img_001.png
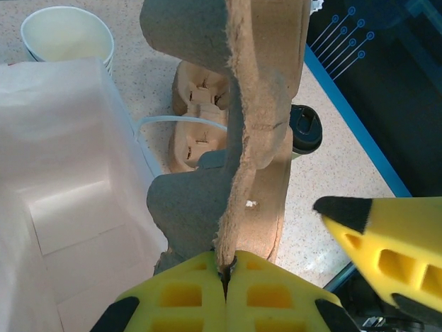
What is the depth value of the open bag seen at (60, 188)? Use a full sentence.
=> Looking through the camera, the open bag seen at (60, 188) is about 38.2 cm away.
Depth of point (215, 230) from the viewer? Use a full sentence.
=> In this image, the depth of point (215, 230) is roughly 8.4 cm.
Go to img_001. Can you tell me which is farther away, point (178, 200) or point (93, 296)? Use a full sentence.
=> From the camera's viewpoint, the farther of point (178, 200) and point (93, 296) is point (93, 296).
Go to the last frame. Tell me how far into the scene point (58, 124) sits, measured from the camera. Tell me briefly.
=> The camera sees point (58, 124) at a depth of 23.6 cm.
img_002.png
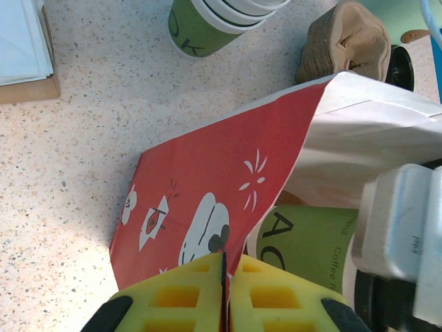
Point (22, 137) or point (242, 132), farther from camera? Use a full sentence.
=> In terms of distance to the camera, between point (22, 137) and point (242, 132) the larger belongs to point (22, 137).
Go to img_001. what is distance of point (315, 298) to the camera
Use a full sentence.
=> The estimated depth of point (315, 298) from the camera is 6.1 cm.
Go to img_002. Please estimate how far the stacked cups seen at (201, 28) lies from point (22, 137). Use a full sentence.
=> Between the stacked cups seen at (201, 28) and point (22, 137), the distance is 19.7 cm.
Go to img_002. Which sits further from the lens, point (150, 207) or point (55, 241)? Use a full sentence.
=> When point (55, 241) and point (150, 207) are compared by camera distance, the farther is point (55, 241).
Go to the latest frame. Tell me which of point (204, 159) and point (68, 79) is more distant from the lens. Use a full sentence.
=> As for point (204, 159) and point (68, 79), the farther away is point (68, 79).
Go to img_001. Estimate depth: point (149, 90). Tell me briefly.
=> From the lens, point (149, 90) is about 50.9 cm away.
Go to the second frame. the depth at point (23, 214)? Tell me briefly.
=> The depth of point (23, 214) is 25.5 cm.
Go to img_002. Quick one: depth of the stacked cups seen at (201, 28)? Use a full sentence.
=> The photo places the stacked cups seen at (201, 28) at a depth of 25.6 cm.
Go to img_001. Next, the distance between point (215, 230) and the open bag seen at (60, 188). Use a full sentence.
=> The Euclidean distance from point (215, 230) to the open bag seen at (60, 188) measures 37.2 cm.
